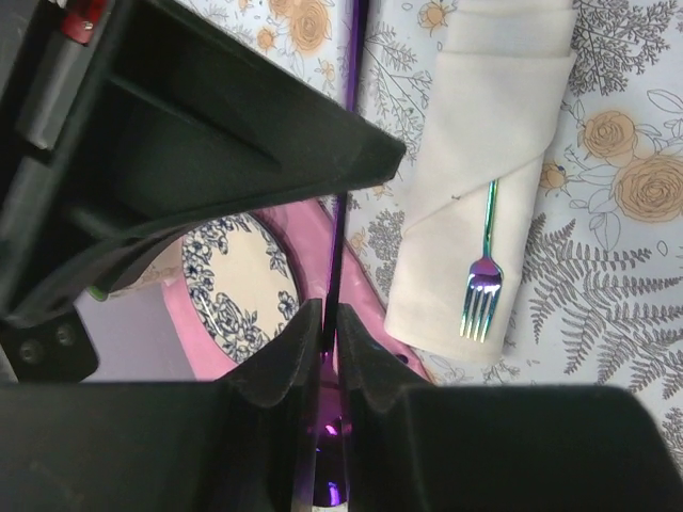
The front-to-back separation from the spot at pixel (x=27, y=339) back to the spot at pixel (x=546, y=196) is 12.0 centimetres.
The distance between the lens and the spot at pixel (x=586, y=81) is 24.8 centimetres.
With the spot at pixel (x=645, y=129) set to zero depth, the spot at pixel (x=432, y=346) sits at 9.5 centimetres.
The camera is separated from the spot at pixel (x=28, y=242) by 11.2 centimetres.
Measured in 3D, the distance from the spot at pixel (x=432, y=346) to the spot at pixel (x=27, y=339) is 26.4 centimetres.
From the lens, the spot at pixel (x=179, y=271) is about 60.4 centimetres away.
